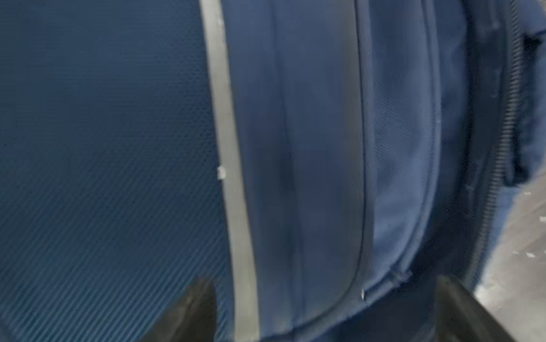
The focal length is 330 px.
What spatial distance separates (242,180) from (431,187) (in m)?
0.07

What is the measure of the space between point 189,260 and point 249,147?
4.6 centimetres

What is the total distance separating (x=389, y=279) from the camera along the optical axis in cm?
13.6

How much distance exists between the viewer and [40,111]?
5.48 inches

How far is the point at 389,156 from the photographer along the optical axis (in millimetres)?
120

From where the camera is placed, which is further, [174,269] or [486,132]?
[174,269]

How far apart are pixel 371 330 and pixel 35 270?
5.37 inches

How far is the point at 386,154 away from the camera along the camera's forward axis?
11.9cm

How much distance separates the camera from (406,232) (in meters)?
0.13

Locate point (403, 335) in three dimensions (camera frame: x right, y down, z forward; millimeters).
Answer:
(57, 65, 147)

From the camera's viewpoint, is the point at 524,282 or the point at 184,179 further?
the point at 524,282

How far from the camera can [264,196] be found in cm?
12.6

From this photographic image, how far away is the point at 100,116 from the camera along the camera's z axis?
0.14 m

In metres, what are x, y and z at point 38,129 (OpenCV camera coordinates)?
(-0.089, -0.017, 0.140)

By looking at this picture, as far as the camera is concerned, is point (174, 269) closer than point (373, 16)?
No

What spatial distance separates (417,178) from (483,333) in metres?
0.06

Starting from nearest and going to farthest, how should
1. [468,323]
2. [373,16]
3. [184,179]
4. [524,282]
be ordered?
[468,323]
[373,16]
[184,179]
[524,282]

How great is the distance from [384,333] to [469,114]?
0.10m

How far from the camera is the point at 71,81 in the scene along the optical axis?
13.7 centimetres

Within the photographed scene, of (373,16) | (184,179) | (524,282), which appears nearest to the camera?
(373,16)

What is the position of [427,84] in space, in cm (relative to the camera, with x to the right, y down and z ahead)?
(6.1, -3.2, 11.9)

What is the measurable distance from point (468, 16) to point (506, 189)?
0.07 metres

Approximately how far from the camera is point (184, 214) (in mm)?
134
